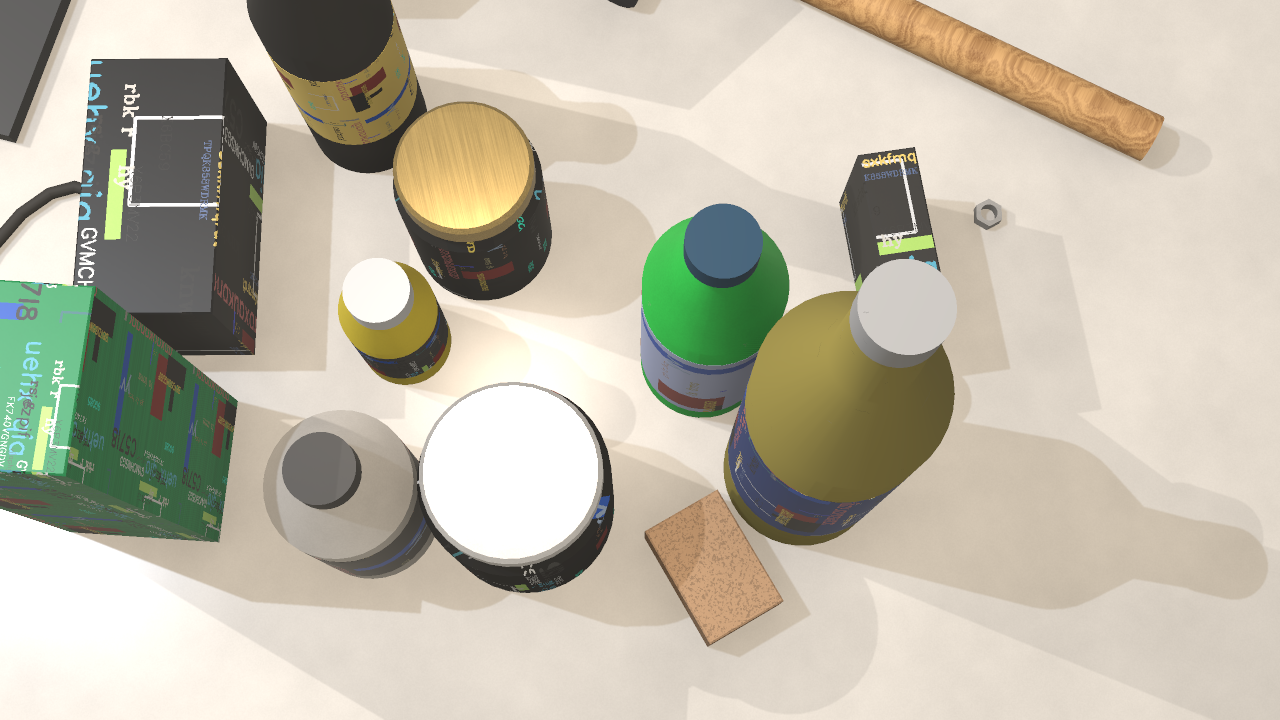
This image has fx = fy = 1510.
Prompt: the nut @ x=991, y=207 vs the bottle @ x=843, y=404, which is further away
Response: the nut

Prompt: Can you measure the jar @ x=517, y=486 to the bottle @ x=843, y=404?
Response: 6.7 inches

Prompt: how far is the spot at x=242, y=219 from the spot at x=290, y=133 in real life
Response: 2.8 inches

Prompt: What's the z-distance of the jar @ x=517, y=486 from the camera?
Response: 24.9 inches

Prompt: What distance is there between the nut @ x=991, y=207 and the spot at x=97, y=220?
Response: 17.2 inches

Prompt: How much distance separates the camera from the box @ x=174, y=199?
Response: 27.3 inches

Prompt: How far does the camera sit from the spot at x=97, y=220?
Response: 27.2 inches

